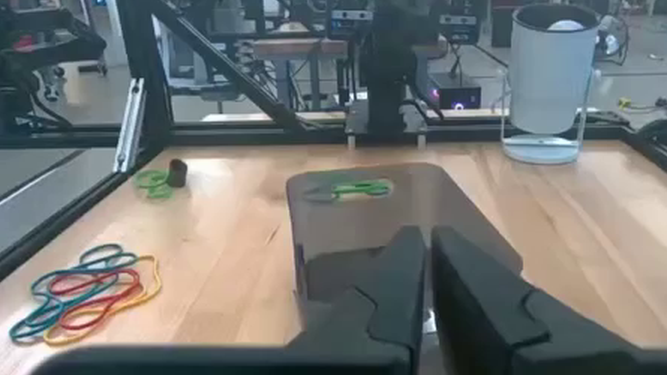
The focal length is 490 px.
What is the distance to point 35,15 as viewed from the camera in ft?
2.44

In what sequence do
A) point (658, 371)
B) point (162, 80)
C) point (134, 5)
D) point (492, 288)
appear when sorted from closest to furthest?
point (658, 371) < point (492, 288) < point (134, 5) < point (162, 80)

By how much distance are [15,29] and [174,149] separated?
270 millimetres

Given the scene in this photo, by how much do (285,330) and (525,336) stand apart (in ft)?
1.07

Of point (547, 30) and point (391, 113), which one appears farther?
point (391, 113)

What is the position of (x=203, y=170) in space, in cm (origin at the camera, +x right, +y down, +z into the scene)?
(-17.8, -2.4, 69.0)

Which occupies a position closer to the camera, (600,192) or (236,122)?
(600,192)

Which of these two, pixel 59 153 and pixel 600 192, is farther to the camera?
pixel 59 153

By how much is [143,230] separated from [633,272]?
48.1 cm

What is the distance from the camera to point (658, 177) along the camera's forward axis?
1.909 ft

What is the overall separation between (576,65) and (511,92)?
0.322 ft

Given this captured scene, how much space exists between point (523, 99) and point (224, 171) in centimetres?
42.0

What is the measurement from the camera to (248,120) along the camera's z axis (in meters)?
0.81

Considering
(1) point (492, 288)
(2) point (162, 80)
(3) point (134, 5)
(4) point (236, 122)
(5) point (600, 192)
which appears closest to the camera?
(1) point (492, 288)

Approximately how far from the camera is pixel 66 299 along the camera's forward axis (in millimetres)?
423

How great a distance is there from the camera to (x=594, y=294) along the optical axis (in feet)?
1.24

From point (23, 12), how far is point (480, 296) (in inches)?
33.29

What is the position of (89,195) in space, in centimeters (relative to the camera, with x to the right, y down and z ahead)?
(-29.2, 1.0, 61.2)

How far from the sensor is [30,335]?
383mm

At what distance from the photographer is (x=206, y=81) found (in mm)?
843

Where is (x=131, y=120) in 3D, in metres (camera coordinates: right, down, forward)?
(-0.289, -0.096, 0.725)

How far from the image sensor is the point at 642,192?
0.54m

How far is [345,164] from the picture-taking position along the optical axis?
0.69 m
